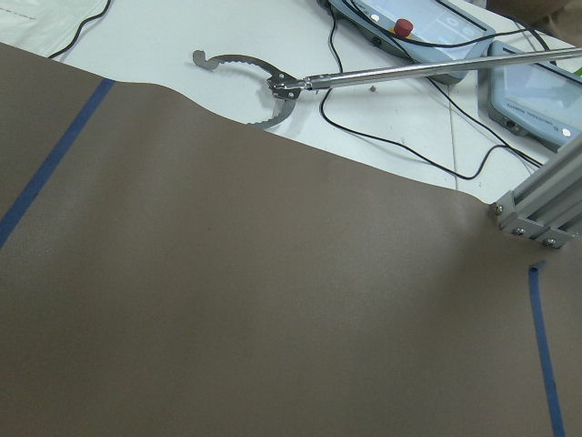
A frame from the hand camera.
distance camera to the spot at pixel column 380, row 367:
0.29 m.
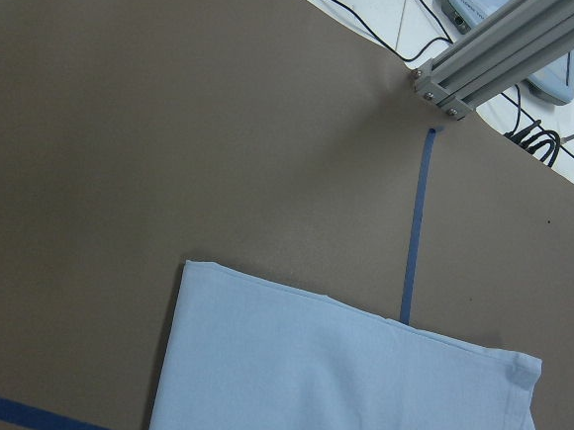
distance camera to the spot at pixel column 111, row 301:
0.28 m.
